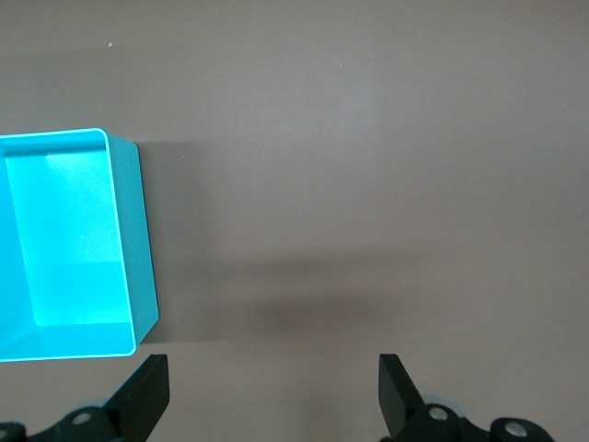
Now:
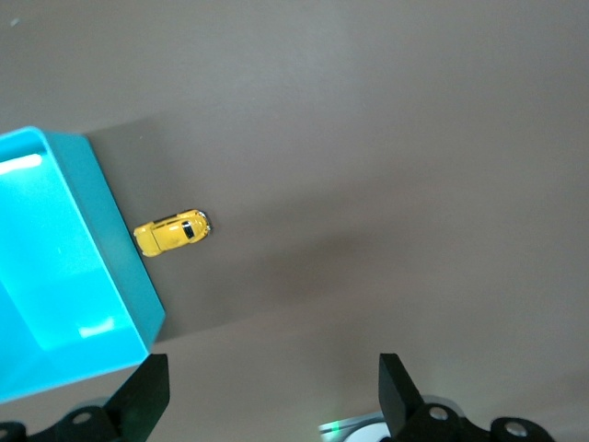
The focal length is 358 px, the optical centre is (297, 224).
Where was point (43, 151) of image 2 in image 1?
[99, 149]
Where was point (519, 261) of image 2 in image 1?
[497, 348]
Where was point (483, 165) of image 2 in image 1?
[477, 251]
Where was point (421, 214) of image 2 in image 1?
[414, 282]
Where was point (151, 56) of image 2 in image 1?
[211, 94]
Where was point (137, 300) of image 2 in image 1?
[140, 299]
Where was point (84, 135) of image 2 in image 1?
[135, 144]
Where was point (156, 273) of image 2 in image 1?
[162, 279]
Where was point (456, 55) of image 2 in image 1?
[469, 152]
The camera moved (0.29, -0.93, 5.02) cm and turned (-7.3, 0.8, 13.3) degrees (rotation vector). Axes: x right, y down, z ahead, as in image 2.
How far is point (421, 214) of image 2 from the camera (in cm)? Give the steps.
In image 1: (414, 282)
Lens distortion: small
With the camera's turn undone = (414, 282) rotated by (7.3, -0.8, -13.3) degrees = (412, 209)
Shift in x = 412 - 421 = -9 px, too small to triangulate
Depth: about 53.3 cm
